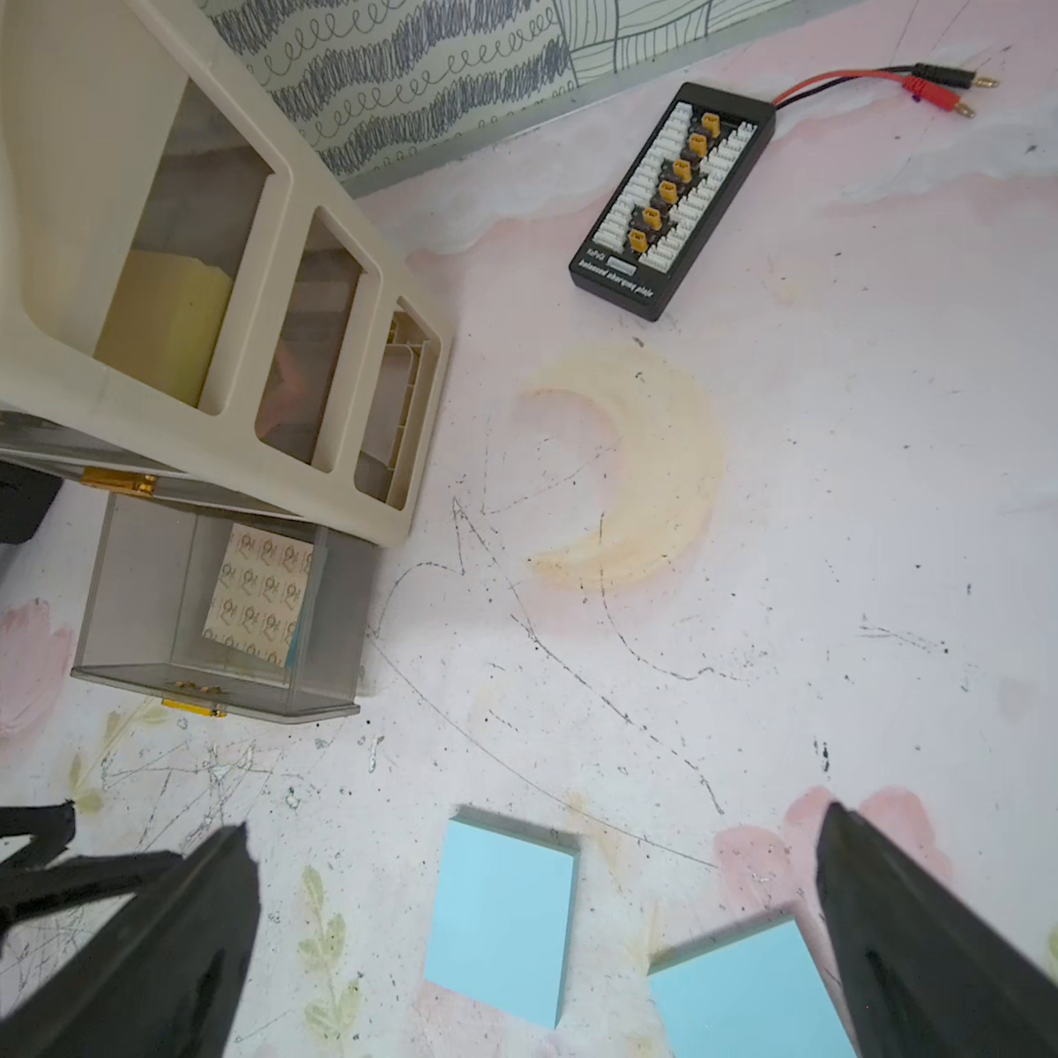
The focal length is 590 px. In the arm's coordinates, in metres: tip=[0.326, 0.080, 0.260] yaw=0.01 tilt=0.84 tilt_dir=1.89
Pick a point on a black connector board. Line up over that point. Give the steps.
Black connector board: pixel (674, 197)
Going straight down, the gripper lands at: (678, 770)
Offset right in the picture ≈ 0.021 m
Offset up in the picture ≈ 0.320 m
Picture right, in the arm's axes = (cos(yaw), sin(yaw)) = (cos(0.01), sin(0.01)) = (1.000, 0.010)
Picture up, in the arm's axes = (-sin(yaw), cos(yaw)) = (-0.010, 1.000)
Move = offset right × picture right + offset up × picture up = 0.021 × (1.000, 0.010) + 0.320 × (-0.010, 1.000) = (0.018, 0.320) m
Target = tip + move = (0.326, 0.080) + (0.018, 0.320) = (0.344, 0.400) m
Distance to move = √(0.018² + 0.320²) = 0.321 m
Lined up to begin with (within 0.02 m)? 0.321 ≥ 0.02, so no
